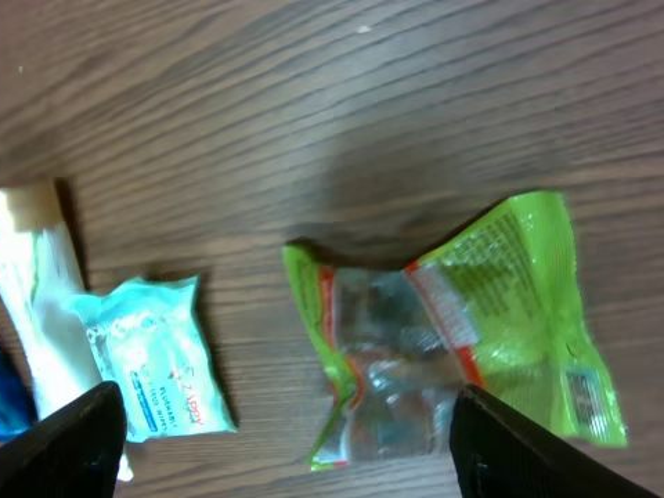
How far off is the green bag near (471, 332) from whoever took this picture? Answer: Approximately 25.1 centimetres
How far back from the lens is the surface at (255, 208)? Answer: Approximately 26.6 centimetres
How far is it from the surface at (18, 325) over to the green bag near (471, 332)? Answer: Approximately 26.1 centimetres
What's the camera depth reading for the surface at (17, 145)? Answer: Approximately 26.8 centimetres
